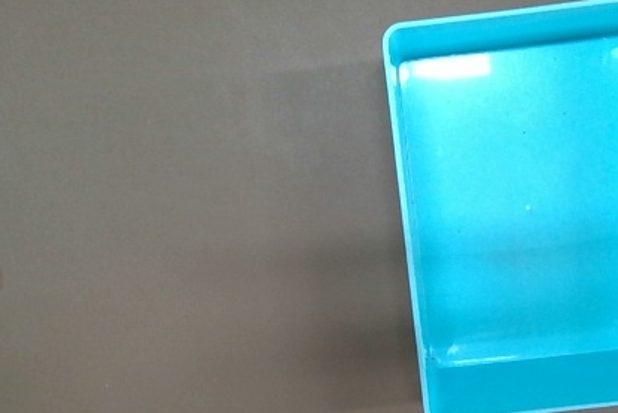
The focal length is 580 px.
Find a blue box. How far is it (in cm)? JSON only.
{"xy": [553, 127], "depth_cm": 52.1}
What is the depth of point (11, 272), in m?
0.561
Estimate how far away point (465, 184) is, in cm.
53.5
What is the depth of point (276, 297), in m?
0.565
